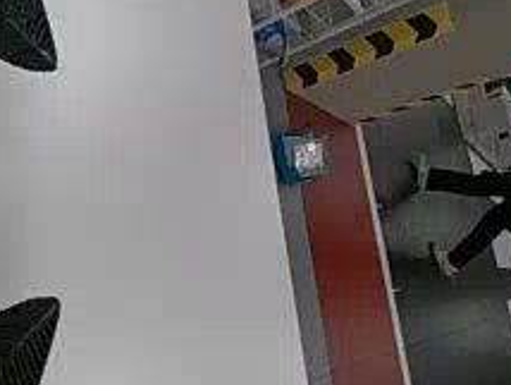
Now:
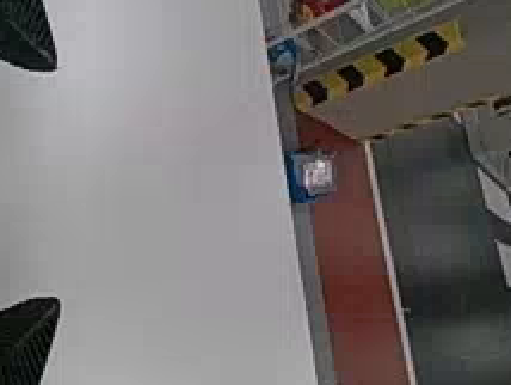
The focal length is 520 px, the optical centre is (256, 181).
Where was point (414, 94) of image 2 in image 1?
[404, 76]
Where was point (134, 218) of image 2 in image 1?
[117, 197]
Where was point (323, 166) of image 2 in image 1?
[314, 148]
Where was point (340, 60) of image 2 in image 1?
[330, 42]
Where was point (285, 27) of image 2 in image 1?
[275, 7]
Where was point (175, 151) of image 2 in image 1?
[158, 130]
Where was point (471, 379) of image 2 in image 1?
[461, 357]
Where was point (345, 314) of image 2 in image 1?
[336, 295]
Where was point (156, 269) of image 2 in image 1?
[140, 246]
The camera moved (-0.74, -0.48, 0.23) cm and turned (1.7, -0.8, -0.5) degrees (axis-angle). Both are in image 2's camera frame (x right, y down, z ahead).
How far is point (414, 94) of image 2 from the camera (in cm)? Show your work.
Match in image 1: (404, 76)
Lens distortion: small
Without the rotation = (404, 76) rotated by (-1.7, 0.8, 0.5) degrees = (412, 93)
Shift in x = 412 − 414 = -2 px, too small to triangulate
Estimated depth ≈ 260.9 cm
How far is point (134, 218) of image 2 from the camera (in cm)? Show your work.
Match in image 1: (117, 197)
Lens distortion: small
Without the rotation = (117, 197) rotated by (-1.7, 0.8, 0.5) degrees = (124, 211)
Shift in x = 124 − 134 = -10 px
Pixels from centre = 124 − 256 = -132 px
Depth = (focal length × move right − pixels from centre × move ahead) ÷ shift = (520 × (-0.74) − (-132) × 0.23) ÷ (-10) = (-384.8 − (-30.36)) ÷ (-10) = -354.44 ÷ (-10) = 35.4 cm
